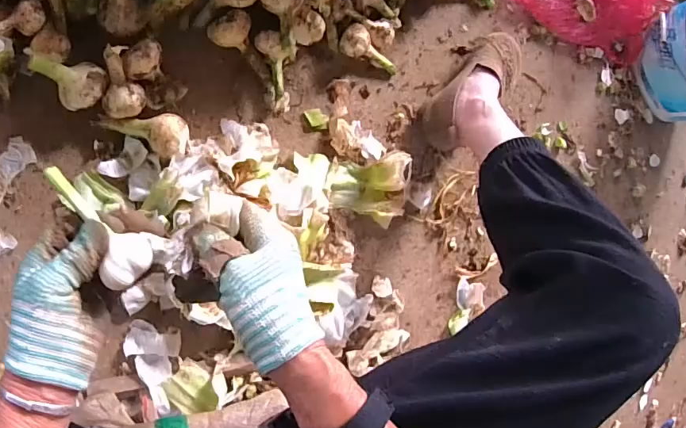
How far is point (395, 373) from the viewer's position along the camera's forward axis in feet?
1.313

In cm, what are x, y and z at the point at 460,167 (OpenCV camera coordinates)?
(17.5, -7.0, 70.8)

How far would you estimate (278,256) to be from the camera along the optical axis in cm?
31.4

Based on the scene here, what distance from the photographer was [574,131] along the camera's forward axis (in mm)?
786

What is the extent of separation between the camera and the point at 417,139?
2.224 ft

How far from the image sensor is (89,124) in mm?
518

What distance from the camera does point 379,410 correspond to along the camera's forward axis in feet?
0.988

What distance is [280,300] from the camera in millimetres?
300

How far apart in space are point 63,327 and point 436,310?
21.65 inches

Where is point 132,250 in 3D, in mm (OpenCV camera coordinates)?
(-134, 22, 292)

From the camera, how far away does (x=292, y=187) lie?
1.919 ft

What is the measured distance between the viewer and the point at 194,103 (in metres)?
0.575

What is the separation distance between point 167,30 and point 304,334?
442 mm

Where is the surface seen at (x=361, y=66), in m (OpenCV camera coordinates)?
(0.033, -0.199, 0.645)

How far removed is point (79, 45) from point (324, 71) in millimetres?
309
